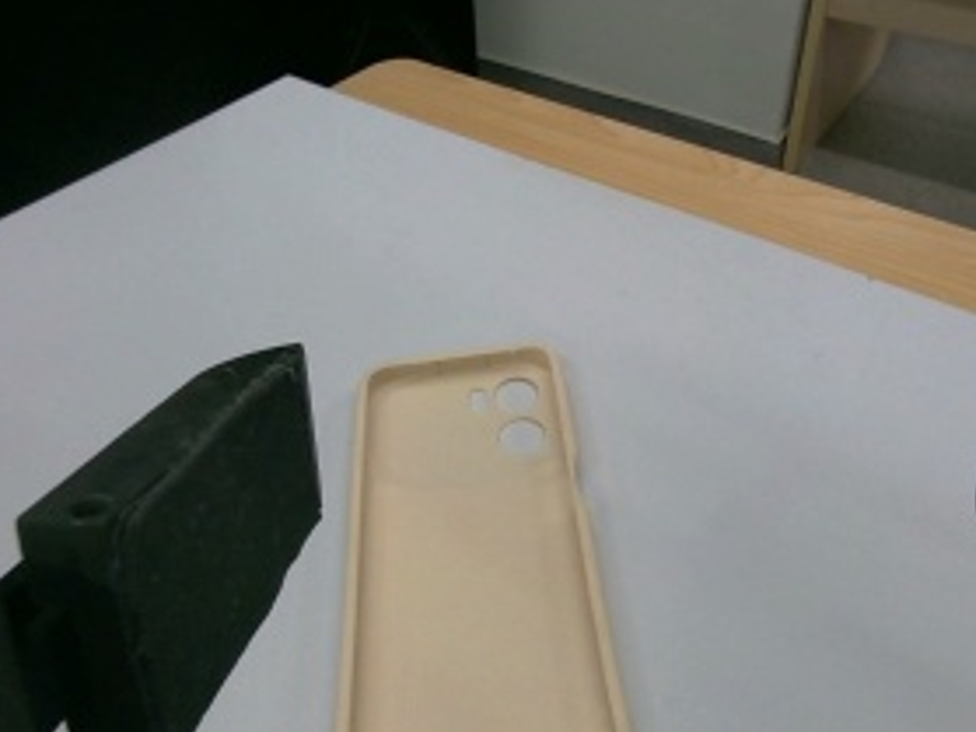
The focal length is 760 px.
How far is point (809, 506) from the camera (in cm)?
26.7
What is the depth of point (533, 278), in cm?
36.1
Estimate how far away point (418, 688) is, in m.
0.22
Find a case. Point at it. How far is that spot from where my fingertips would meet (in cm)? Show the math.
Where the fingertips would meet: at (639, 373), depth ≈ 11.2 cm
Case: at (477, 576), depth ≈ 25.0 cm
Ahead = object depth - fingertip depth = 25.0 - 11.2 = 13.8 cm
Right of the fingertips ≈ -4.2 cm
Down from the fingertips ≈ 7.5 cm
Straight-line distance = √(ahead² + right² + down²) = √(13.8² + (-4.2)² + 7.5²) = 16.3 cm
